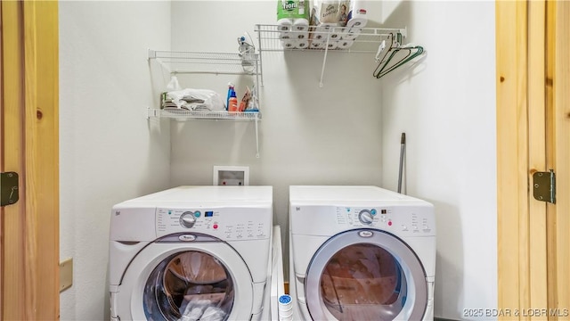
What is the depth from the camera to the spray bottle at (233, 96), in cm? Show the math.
Edges: (232, 85), (231, 112)
Real size across the line of sight ≈ 19.3 cm
Size in pixels = √((232 − 231)² + (112 − 85)²) = 27 px
Focal length ≈ 210 px
Distance from the camera = focal length × real size ÷ size in pixels = 210 × 19.3 ÷ 27 = 150.1 cm
